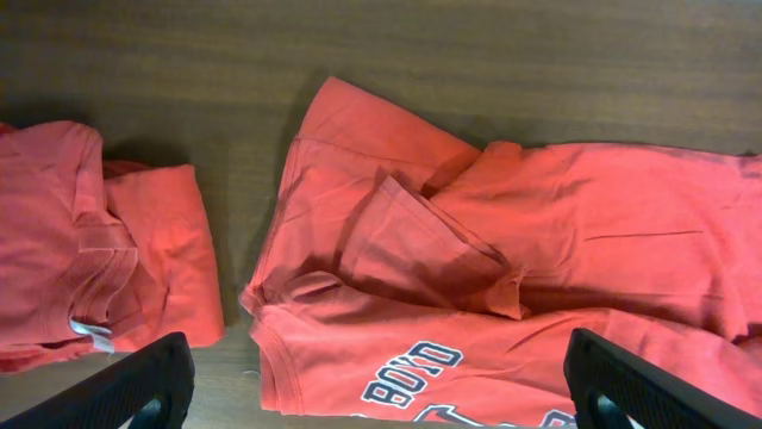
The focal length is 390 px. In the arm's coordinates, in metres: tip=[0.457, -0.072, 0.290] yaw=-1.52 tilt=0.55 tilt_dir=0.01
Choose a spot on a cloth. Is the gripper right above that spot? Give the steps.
Cloth: at (77, 254)
Where the gripper would land: (373, 277)
Offset right in the picture ≈ -0.267 m
Offset up in the picture ≈ 0.020 m
Picture right, in the arm's axes = (cos(yaw), sin(yaw)) = (cos(-1.52), sin(-1.52)) = (0.051, -0.999)
Picture up, in the arm's axes = (-sin(yaw), cos(yaw)) = (0.999, 0.051)
Move = offset right * picture right + offset up * picture up = -0.267 * (0.051, -0.999) + 0.020 * (0.999, 0.051) = (0.006, 0.268) m
Goal = tip + move = (0.457, -0.072) + (0.006, 0.268) = (0.463, 0.196) m
Distance to move = sqrt(0.006^2 + 0.268^2) = 0.268 m
Lined up (within 0.02 m)? 0.268 >= 0.02, so no
